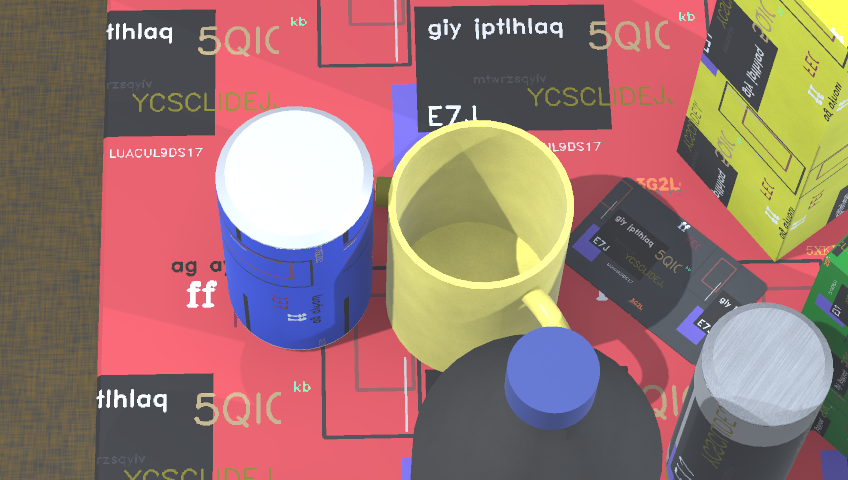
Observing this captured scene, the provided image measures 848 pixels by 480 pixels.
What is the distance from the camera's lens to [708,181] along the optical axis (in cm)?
117.0

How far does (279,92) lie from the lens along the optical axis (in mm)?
1190

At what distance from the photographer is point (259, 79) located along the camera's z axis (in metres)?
1.193

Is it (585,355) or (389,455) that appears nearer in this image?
(585,355)

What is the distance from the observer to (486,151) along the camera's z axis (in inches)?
42.99

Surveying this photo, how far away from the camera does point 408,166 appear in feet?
3.500

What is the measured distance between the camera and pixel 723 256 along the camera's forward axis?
1160mm

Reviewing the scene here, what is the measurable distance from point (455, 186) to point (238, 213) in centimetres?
13.0

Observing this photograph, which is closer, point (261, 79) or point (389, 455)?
point (389, 455)

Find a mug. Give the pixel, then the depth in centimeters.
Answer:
[475, 232], 115.8 centimeters

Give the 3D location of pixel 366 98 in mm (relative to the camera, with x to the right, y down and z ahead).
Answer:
(-27, -68, 1190)

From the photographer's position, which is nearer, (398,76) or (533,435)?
(533,435)

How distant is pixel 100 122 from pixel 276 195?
1.162 metres

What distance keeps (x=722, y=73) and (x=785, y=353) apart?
0.488 ft

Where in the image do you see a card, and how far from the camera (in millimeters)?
(659,268), 1157 millimeters

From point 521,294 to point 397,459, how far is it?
4.35 inches

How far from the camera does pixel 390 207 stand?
3.456 feet

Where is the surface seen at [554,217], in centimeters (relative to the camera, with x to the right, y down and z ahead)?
(5.7, -1.0, 109.7)

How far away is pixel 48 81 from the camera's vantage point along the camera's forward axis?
7.174ft
